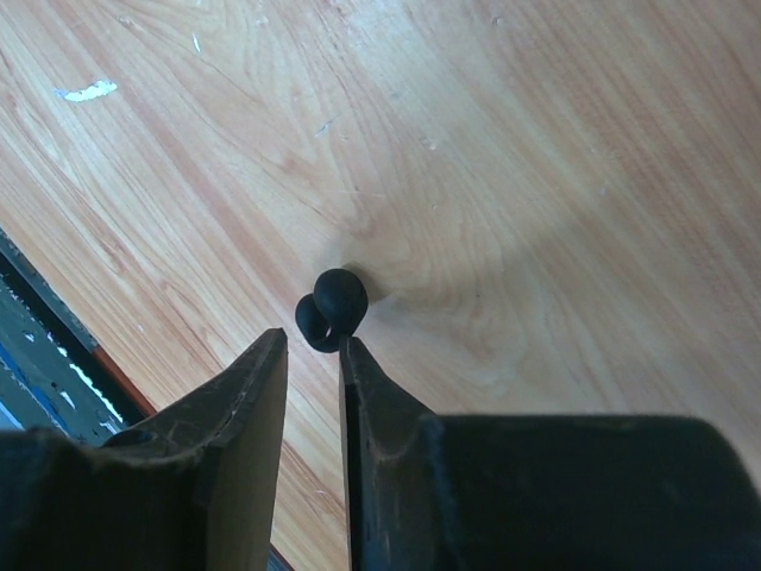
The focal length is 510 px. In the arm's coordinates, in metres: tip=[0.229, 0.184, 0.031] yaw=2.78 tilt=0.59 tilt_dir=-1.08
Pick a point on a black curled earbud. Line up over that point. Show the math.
Black curled earbud: pixel (331, 309)
Where the gripper would land: (322, 332)
Gap right in the image: about 0.002 m
Gap up in the image: about 0.007 m
Image right, in the arm's axes = (cos(yaw), sin(yaw)) = (cos(2.78), sin(2.78)) = (-0.935, 0.354)
Image up, in the arm's axes = (-sin(yaw), cos(yaw)) = (-0.354, -0.935)
Move = gap right * image right + gap up * image up = 0.002 * (-0.935, 0.354) + 0.007 * (-0.354, -0.935) = (-0.004, -0.006) m
Target = tip + move = (0.229, 0.184) + (-0.004, -0.006) = (0.225, 0.178) m
Length of the move = sqrt((-0.004)^2 + (-0.006)^2) = 0.007 m
Lined up already (within 0.02 m)? 0.007 < 0.02, so yes
